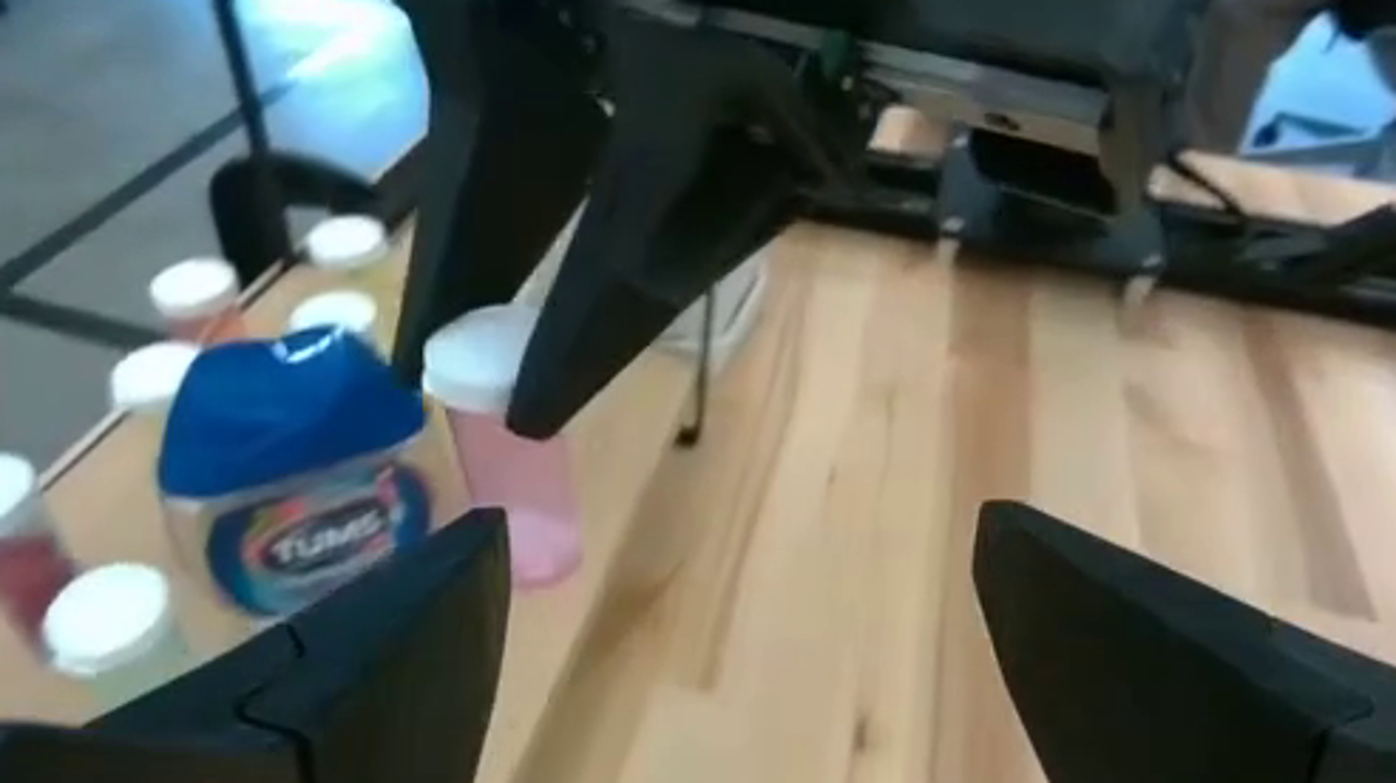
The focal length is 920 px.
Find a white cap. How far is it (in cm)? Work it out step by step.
Location: (475, 347)
Opposite edges: (454, 409), (490, 307)
Apparent span = sqrt((490 - 454)**2 + (409 - 307)**2) = 108 px
True span ~ 2.2 cm
Depth = focal length * true span / apparent span = 920 * 2.2 / 108 = 18.7 cm
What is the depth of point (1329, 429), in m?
0.438
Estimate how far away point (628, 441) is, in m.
0.352
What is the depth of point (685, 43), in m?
0.142
